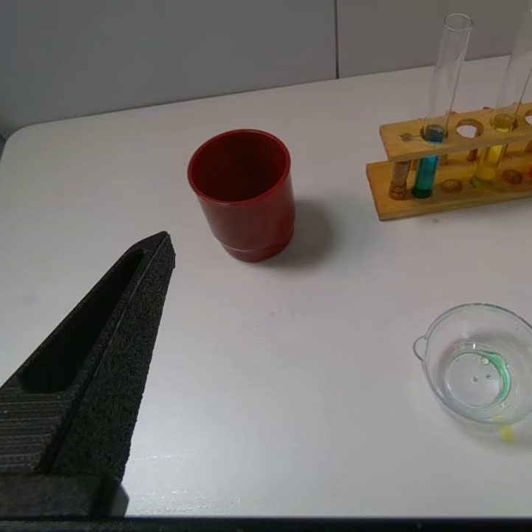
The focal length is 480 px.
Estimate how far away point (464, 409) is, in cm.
35.1
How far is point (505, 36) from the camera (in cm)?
55.9
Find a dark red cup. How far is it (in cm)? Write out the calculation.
Pixel: (240, 165)
Endpoints: (235, 130), (247, 261)
Size in the image = √((247 − 235)² + (261 − 130)²) = 132 px
Physical size ≈ 11.1 cm
Distance from the camera = focal length × physical size / size in the image = 480 × 11.1 / 132 = 40.4 cm
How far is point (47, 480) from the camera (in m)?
0.06
